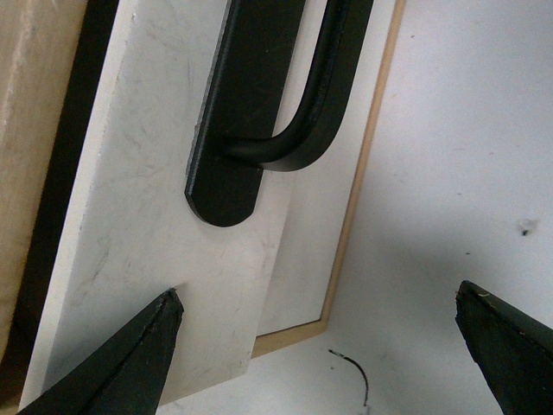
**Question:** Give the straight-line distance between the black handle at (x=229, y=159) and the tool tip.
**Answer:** My estimate: 0.043 m.

